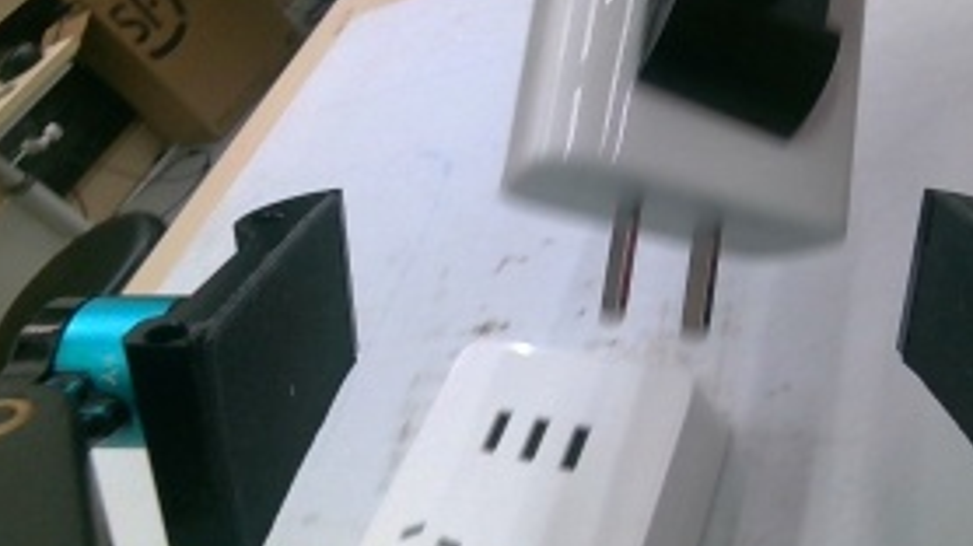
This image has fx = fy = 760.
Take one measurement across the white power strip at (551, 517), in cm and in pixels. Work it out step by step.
Physical span ≈ 9.0 cm
Endpoints: (392, 490), (695, 543)
Apparent span = √((695 − 392)² + (543 − 490)²) = 308 px
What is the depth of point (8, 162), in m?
1.581
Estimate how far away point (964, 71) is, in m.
0.272
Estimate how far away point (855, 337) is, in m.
0.224
